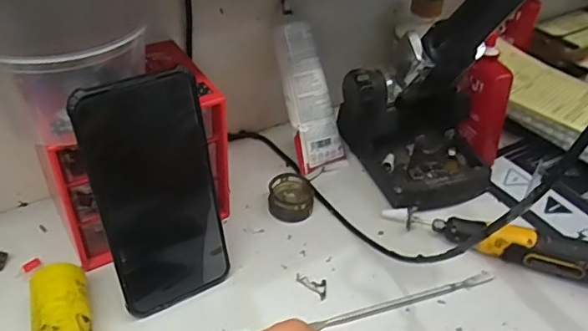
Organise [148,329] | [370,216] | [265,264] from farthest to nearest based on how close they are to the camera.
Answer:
[370,216]
[265,264]
[148,329]

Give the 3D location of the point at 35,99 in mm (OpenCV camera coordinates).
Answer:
(-162, -41, 345)

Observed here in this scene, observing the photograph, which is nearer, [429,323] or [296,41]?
[429,323]

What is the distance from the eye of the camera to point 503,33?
64.7cm

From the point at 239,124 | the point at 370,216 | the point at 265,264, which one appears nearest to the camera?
the point at 265,264

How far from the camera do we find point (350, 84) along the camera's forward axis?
48.2 cm

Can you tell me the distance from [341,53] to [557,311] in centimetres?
32.3

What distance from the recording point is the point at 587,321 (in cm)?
40.2

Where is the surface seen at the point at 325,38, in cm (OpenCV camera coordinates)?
(3.3, -13.5, 58.3)

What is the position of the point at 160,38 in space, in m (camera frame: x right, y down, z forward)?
(-0.110, -0.105, 0.453)

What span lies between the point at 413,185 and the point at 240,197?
15.2 centimetres

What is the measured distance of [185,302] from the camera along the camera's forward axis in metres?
0.40

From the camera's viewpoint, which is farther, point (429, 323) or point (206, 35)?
point (206, 35)

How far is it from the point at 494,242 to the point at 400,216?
0.08 metres

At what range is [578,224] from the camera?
476 millimetres

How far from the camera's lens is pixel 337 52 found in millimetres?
585

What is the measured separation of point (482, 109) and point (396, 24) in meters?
0.14

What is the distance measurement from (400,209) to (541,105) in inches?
7.69

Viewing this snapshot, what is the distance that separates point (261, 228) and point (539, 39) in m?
0.48

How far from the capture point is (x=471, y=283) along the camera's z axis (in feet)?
1.38

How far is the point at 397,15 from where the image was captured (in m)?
0.58

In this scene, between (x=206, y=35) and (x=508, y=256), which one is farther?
(x=206, y=35)

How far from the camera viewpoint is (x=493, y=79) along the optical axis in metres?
0.49
